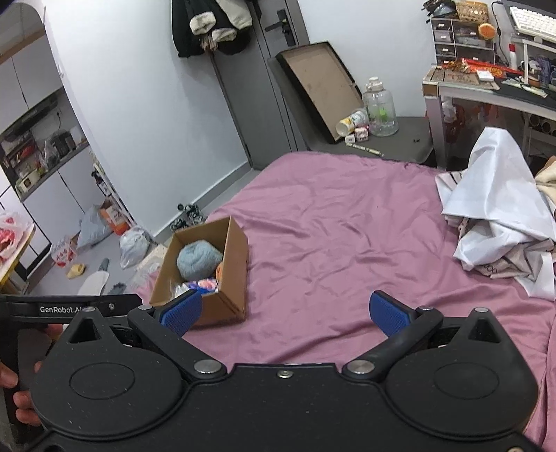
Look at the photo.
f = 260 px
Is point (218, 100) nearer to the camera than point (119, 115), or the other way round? That would be point (119, 115).
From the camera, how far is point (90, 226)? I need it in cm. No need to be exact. It's about 178 cm away.
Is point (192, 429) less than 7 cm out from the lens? yes
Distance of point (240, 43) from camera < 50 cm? no
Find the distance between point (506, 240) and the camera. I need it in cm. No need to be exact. Its depth is about 28 cm.
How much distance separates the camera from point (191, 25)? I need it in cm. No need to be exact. I'd say 94 cm.
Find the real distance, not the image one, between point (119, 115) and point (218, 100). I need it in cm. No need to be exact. 68 cm or so.
